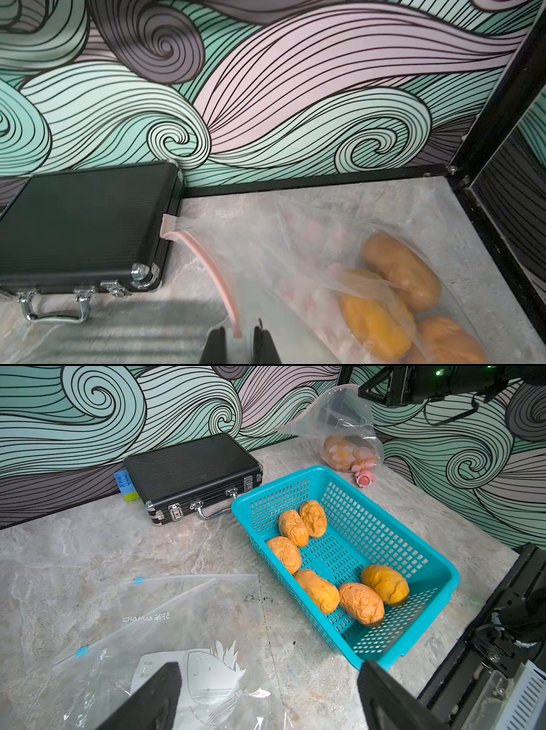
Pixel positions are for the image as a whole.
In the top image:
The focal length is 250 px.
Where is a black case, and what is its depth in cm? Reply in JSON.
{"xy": [71, 227], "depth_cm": 38.2}
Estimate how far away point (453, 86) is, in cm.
34.0
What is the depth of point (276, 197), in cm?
45.2
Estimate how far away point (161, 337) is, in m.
0.33
